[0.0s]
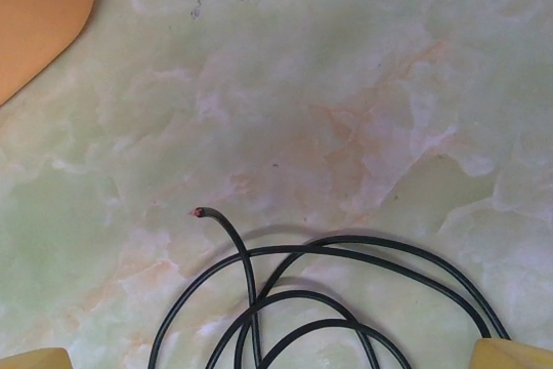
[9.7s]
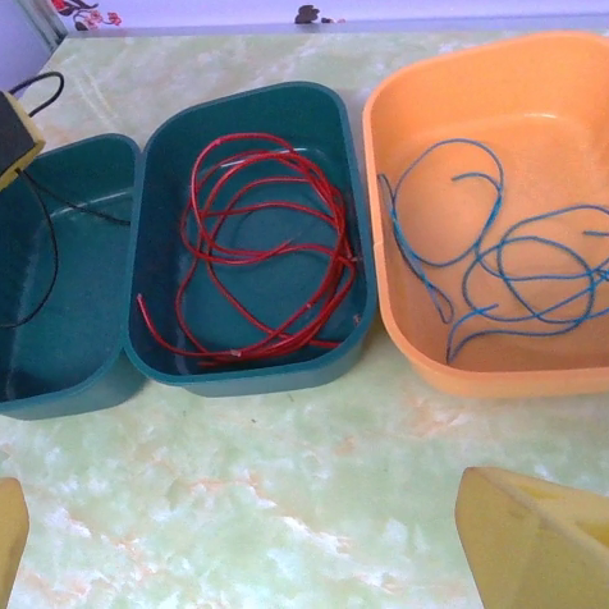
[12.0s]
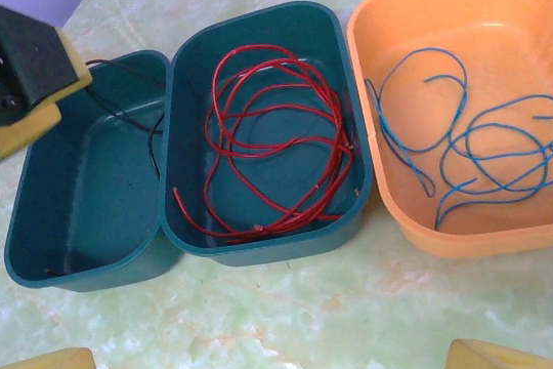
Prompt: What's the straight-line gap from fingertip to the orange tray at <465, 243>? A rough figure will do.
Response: It's 18 cm.

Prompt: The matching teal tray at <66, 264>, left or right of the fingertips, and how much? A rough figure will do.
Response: It comes to 20 cm to the left.

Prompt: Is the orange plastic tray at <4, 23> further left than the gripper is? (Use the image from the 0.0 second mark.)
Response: Yes

